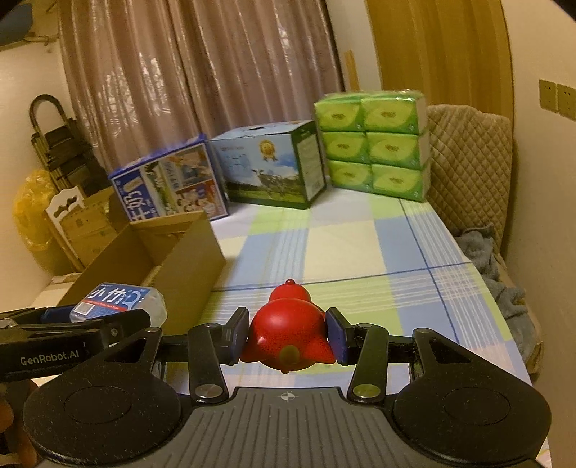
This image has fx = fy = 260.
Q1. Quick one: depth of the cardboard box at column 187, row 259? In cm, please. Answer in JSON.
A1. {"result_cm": 42.0}

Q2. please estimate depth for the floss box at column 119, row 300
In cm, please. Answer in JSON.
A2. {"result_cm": 18.1}

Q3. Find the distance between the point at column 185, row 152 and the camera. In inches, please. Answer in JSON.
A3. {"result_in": 23.6}

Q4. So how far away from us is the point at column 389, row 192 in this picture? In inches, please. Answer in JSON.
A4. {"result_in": 24.4}

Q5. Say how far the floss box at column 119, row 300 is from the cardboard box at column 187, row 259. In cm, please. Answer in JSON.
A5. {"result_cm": 24.2}

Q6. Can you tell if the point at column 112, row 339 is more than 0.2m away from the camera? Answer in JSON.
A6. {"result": false}

